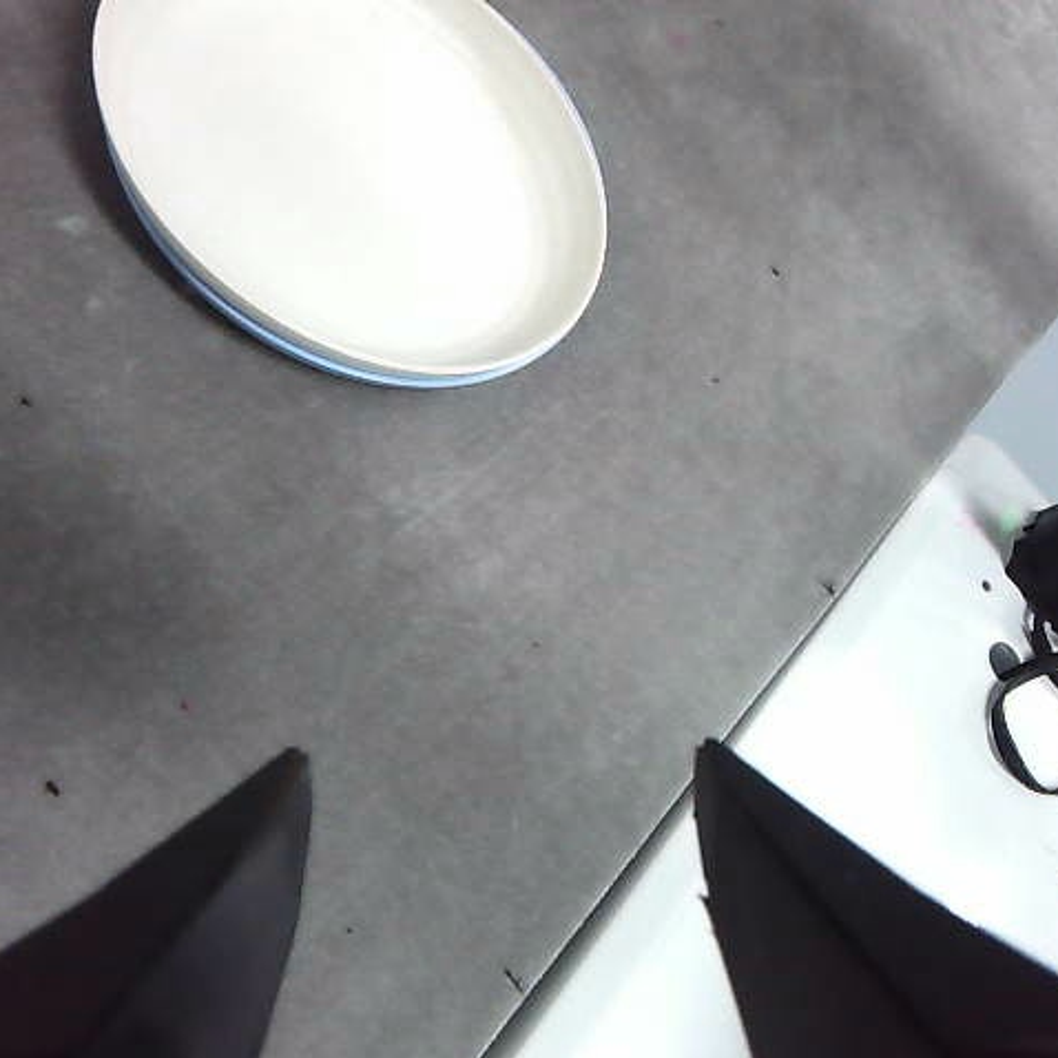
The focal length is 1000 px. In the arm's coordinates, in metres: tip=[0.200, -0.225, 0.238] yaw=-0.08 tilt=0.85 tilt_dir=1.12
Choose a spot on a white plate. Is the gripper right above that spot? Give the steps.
White plate: pixel (368, 175)
Where the gripper would land: (238, 901)
Offset right in the image: about 0.020 m
Offset up in the image: about 0.275 m
Image right, in the arm's axes = (cos(yaw), sin(yaw)) = (cos(-0.08), sin(-0.08)) = (0.997, -0.080)
Image up, in the arm's axes = (-sin(yaw), cos(yaw)) = (0.080, 0.997)
Move = offset right * image right + offset up * image up = 0.020 * (0.997, -0.080) + 0.275 * (0.080, 0.997) = (0.042, 0.273) m
New position = tip + move = (0.200, -0.225) + (0.042, 0.273) = (0.242, 0.048) m
Distance to move = sqrt(0.042^2 + 0.273^2) = 0.276 m
Lined up (within 0.02 m)? 0.276 >= 0.02, so no
